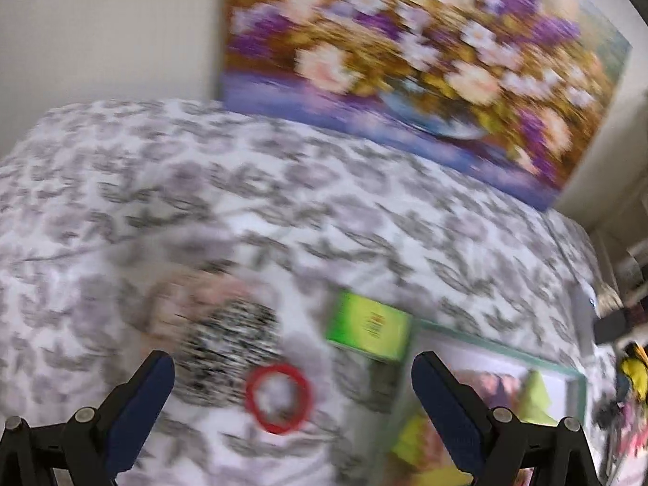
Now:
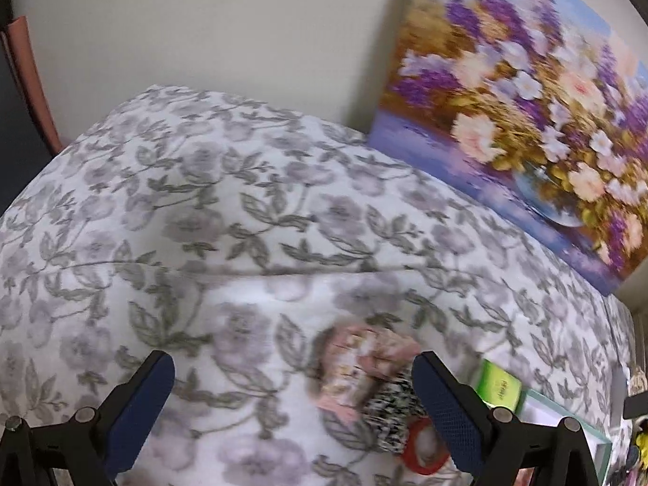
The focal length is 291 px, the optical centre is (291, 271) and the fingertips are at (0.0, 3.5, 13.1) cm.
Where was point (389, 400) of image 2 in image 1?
[197, 343]
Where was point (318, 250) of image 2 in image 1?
[156, 214]
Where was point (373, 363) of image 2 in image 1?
[194, 309]
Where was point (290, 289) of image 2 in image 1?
[125, 253]
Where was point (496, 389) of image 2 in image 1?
[365, 325]
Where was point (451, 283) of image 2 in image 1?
[299, 216]
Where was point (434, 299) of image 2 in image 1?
[278, 236]
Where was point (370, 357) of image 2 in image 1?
[191, 303]
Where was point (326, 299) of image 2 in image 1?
[157, 256]
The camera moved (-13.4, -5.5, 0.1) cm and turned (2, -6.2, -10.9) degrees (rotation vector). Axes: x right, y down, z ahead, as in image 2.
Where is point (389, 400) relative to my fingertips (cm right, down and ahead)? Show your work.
Match in image 1: (197, 343)
Lens distortion: too large to triangulate
Estimated depth ≈ 20.3 cm
Right of the camera ≈ 7.8 cm
Down from the camera ≈ 10.1 cm
Offset = (right, down, depth) - fingertips = (7.8, 10.1, 20.3) - (0.0, 3.5, 13.1) = (7.8, 6.6, 7.2) cm
Between the fingers? no
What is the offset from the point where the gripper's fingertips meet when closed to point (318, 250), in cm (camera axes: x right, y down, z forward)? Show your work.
Match in image 1: (156, 214)
Lens distortion: too large to triangulate
Estimated depth ≈ 31.6 cm
Right of the camera = (x - centre x) * depth / focal length = (318 - 291) * 31.6 / 291 = 2.9 cm
Down from the camera = (y - centre y) * depth / focal length = (250 - 271) * 31.6 / 291 = -2.3 cm
Offset = (right, down, depth) - fingertips = (2.9, -2.3, 31.6) - (0.0, 3.5, 13.1) = (2.9, -5.8, 18.5) cm
Between the fingers? no
